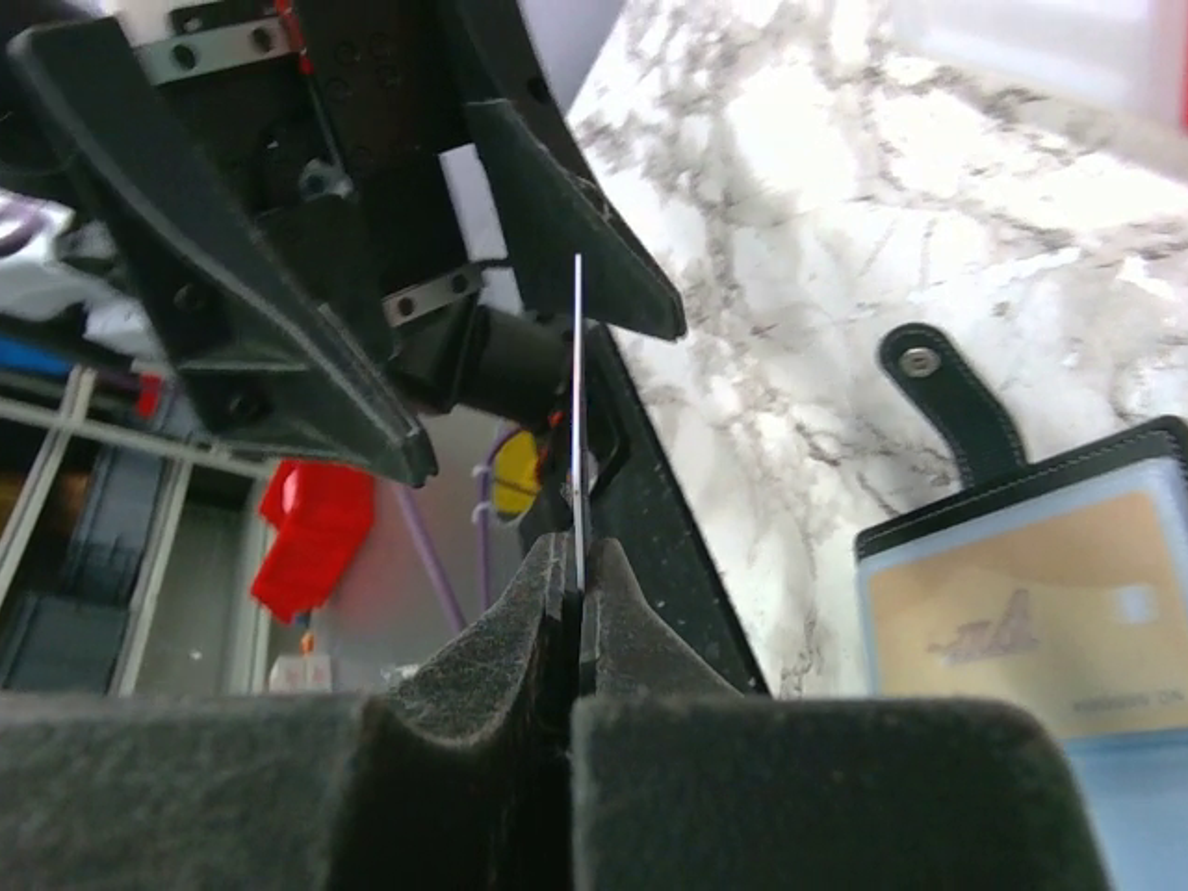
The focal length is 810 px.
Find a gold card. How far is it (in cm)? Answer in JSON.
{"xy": [1034, 620], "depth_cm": 20.4}
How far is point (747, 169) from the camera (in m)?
0.390
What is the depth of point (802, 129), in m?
0.361
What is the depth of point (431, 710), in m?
0.071
